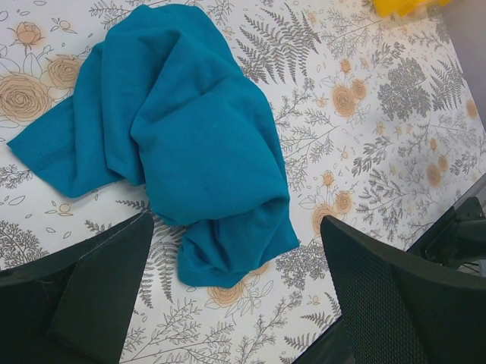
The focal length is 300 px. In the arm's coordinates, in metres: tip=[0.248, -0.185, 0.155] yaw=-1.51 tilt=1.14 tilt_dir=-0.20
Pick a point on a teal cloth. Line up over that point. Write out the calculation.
Teal cloth: pixel (162, 113)
Spot straight below the gripper: (160, 230)
Gap right in the picture: about -0.016 m
Gap up in the picture: about 0.091 m
Picture right, in the arm's axes = (cos(yaw), sin(yaw)) = (cos(-1.51), sin(-1.51)) = (0.061, -0.998)
Picture up, in the arm's axes = (-sin(yaw), cos(yaw)) = (0.998, 0.061)
Move = gap right * picture right + gap up * picture up = -0.016 * (0.061, -0.998) + 0.091 * (0.998, 0.061) = (0.090, 0.022) m
New position = tip + move = (0.248, -0.185) + (0.090, 0.022) = (0.338, -0.163) m
Distance to move = sqrt(0.090^2 + 0.022^2) = 0.093 m
Lined up already (within 0.02 m)? 0.093 >= 0.02, so no
